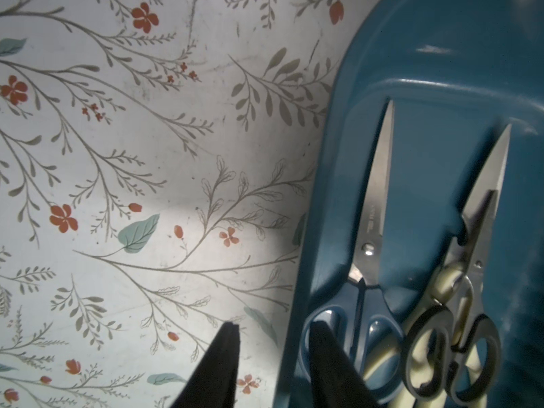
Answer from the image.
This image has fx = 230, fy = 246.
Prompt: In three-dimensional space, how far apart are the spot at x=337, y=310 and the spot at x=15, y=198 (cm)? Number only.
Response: 21.7

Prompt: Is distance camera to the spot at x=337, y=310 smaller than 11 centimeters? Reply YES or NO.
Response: NO

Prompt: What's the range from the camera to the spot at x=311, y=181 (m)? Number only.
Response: 0.141

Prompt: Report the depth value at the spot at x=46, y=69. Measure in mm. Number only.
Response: 135

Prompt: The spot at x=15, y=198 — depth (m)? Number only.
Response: 0.148

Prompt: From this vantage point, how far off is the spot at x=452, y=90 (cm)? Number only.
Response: 12.3

